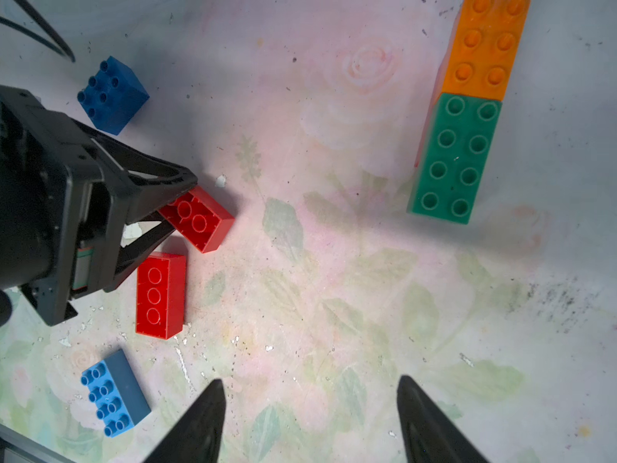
Question: In the camera image, which one lacks the other on its right side: the orange brick seen at (489, 23) or the red lego brick seen at (160, 272)?
Answer: the orange brick

Question: If the blue brick seen at (114, 95) and the orange brick seen at (489, 23) swapped places, which one would move leftward in the picture, the blue brick seen at (114, 95) or the orange brick seen at (489, 23)?
Answer: the orange brick

Question: Would light from a torch held at the red lego brick seen at (160, 272) have to travel left or right across the picture to reach the green brick seen at (464, 118)?
Answer: right

Question: To slide the blue brick seen at (114, 95) until it touches the green brick seen at (464, 118), which way, right or left, must the blue brick seen at (114, 95) be pushed as seen in the image?
Answer: right

Question: Taking the top-left corner as the origin, which would have the maximum y pixel coordinate, the blue brick seen at (114, 95) or the red lego brick seen at (160, 272)?
Answer: the red lego brick

